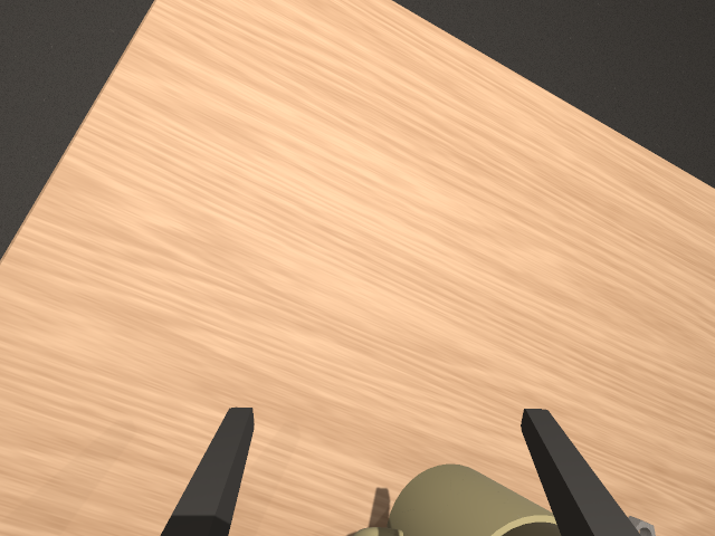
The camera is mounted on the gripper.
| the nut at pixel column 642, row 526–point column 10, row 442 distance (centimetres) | 39.9 |
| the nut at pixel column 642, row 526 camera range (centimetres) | 33.1 |
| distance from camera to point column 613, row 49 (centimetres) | 146.1 |
